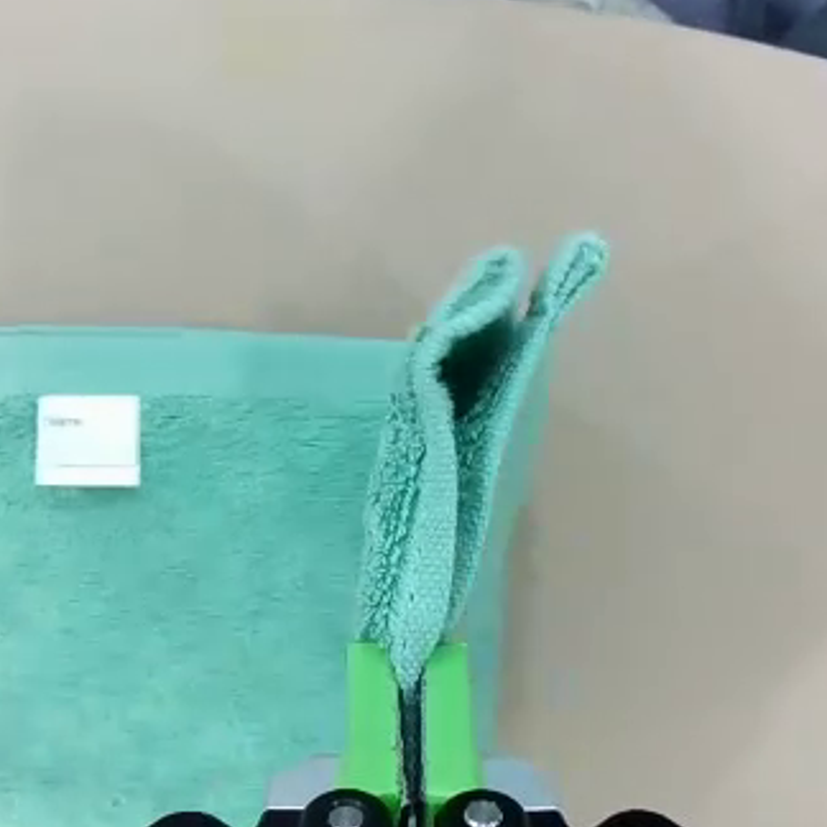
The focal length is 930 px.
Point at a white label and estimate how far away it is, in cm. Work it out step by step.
Pixel: (88, 437)
Edge pixels: (88, 396), (88, 486)
Span in pixels = 486 - 396 = 90 px
Actual span ≈ 2.9 cm
Depth = focal length · actual span / span in pixels = 930 · 2.9 / 90 = 30.0 cm
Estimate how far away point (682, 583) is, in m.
0.310
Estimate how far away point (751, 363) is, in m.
0.314
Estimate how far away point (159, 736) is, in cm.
29.2
